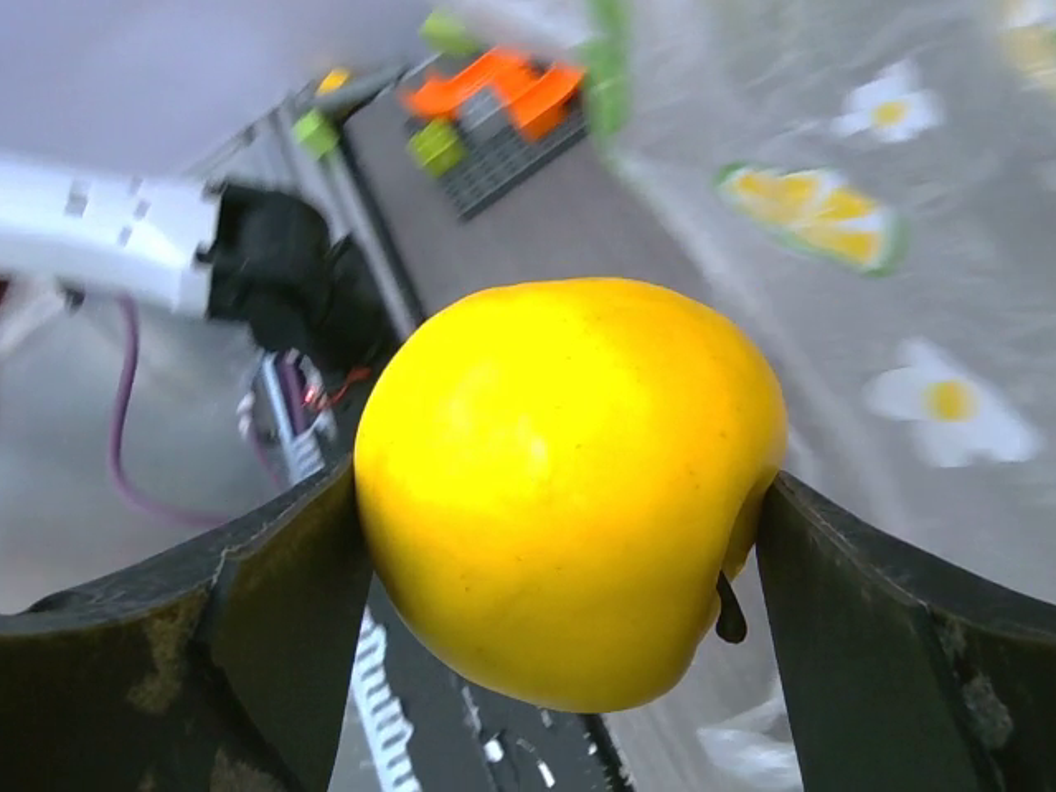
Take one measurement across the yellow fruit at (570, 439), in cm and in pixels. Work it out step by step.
Real size: about 7.1 cm
Opposite edges: (481, 684), (629, 280)
Size in pixels = sqrt((629 - 481)^2 + (684 - 280)^2) = 430 px
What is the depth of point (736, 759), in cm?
35.8
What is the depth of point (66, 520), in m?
0.587
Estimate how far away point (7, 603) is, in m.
0.575
